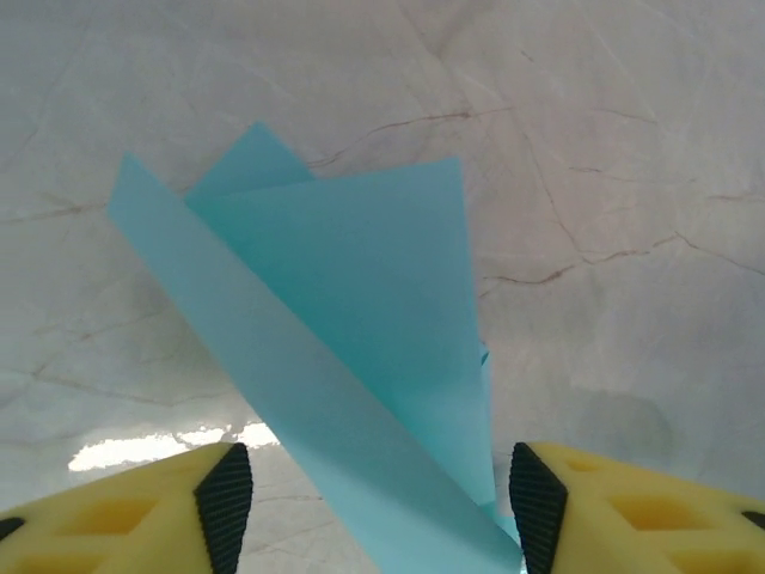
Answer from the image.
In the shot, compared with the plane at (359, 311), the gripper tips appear lower.
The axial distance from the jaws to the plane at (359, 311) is 3.1 cm.
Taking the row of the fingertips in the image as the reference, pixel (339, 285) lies above it.
